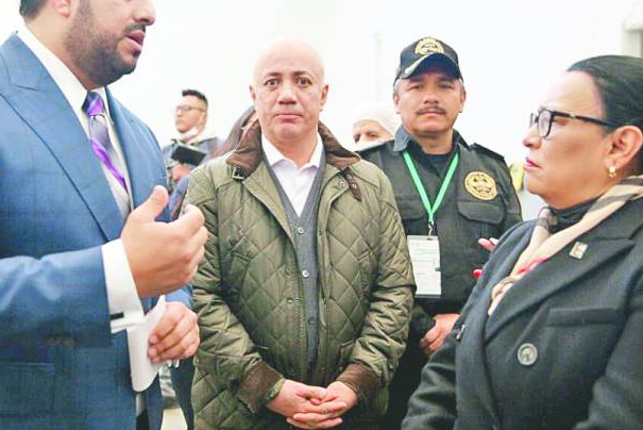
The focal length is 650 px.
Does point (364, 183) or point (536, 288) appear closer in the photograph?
point (536, 288)

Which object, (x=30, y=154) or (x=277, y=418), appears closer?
(x=30, y=154)

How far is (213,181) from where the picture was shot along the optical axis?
2.01 meters

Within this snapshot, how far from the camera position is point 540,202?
648 centimetres

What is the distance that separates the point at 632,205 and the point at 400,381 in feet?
3.73

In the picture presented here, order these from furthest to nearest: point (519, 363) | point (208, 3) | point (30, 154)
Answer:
point (208, 3) > point (519, 363) > point (30, 154)

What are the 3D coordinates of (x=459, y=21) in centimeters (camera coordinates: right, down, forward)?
(166, -233, 790)

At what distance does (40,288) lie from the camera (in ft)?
3.22

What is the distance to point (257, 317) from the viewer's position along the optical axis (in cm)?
191

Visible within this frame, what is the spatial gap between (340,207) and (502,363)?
31.6 inches

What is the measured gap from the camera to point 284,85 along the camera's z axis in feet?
6.84

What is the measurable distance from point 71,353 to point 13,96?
49 cm

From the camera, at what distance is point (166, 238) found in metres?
1.03

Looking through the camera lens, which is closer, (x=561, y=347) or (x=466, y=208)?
(x=561, y=347)

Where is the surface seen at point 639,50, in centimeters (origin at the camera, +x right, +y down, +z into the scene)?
(271, -141, 570)

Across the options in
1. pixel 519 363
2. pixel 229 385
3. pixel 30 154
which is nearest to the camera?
pixel 30 154

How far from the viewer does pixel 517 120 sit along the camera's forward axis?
22.8 ft

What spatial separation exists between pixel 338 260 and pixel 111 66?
93cm

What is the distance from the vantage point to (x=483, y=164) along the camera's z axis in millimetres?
2487

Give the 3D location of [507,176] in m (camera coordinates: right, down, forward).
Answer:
(0.71, -0.15, 2.55)

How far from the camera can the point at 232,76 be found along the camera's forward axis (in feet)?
37.9

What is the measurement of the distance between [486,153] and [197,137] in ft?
9.28

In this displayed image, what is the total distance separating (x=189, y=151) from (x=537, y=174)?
8.23 ft
